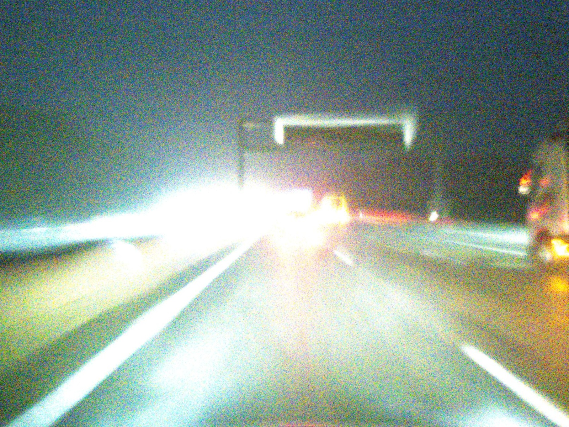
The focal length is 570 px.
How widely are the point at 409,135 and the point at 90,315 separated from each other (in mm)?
49110

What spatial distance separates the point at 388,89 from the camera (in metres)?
53.7

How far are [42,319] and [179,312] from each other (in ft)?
7.77

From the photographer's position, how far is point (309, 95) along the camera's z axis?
53.8 metres

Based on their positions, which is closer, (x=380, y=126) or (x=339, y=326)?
(x=339, y=326)

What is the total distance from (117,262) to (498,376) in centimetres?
673

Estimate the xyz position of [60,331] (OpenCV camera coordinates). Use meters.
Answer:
(-2.69, 1.35, 6.99)

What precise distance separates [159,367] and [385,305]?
4.59 m

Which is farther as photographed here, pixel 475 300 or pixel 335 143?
pixel 335 143

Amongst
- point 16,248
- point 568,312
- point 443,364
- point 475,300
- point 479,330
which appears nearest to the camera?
point 443,364

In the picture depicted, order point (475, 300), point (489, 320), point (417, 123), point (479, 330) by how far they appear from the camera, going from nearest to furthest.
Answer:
point (479, 330) → point (489, 320) → point (475, 300) → point (417, 123)

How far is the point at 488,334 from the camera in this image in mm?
6971

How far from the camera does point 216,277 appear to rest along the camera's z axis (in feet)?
44.3

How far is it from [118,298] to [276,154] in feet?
149

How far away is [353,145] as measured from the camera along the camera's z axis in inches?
2150

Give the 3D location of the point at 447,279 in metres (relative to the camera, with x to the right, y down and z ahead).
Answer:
(3.71, 1.43, 12.97)

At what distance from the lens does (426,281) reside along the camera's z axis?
41.0ft

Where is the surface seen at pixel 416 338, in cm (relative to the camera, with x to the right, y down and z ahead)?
(161, 146, 699)

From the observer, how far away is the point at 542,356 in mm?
6153

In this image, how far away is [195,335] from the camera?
7.06m

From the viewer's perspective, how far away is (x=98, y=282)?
29.1 feet

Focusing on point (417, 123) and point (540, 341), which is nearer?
point (540, 341)

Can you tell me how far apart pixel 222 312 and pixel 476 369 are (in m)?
4.12
